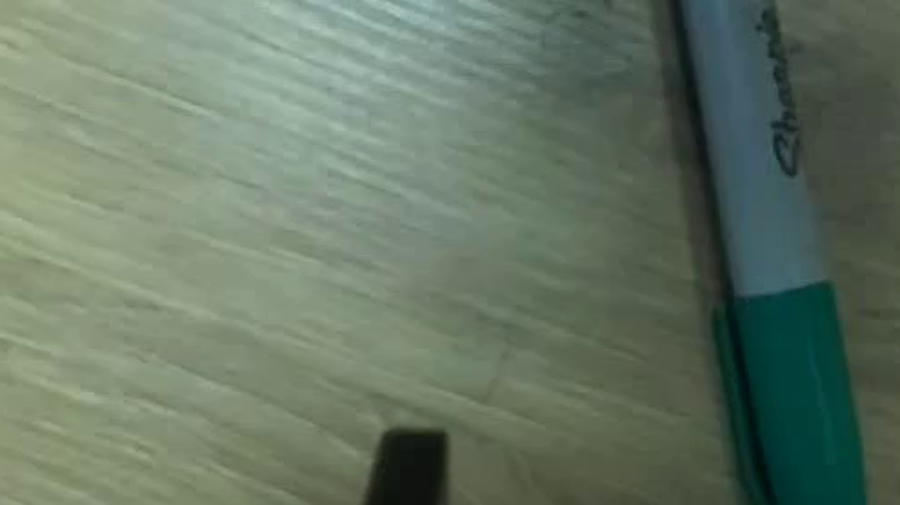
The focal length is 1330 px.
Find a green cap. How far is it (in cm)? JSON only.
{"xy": [800, 425], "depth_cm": 23.5}
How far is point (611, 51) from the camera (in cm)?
24.5
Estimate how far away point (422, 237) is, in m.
0.24
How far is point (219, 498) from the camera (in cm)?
24.6
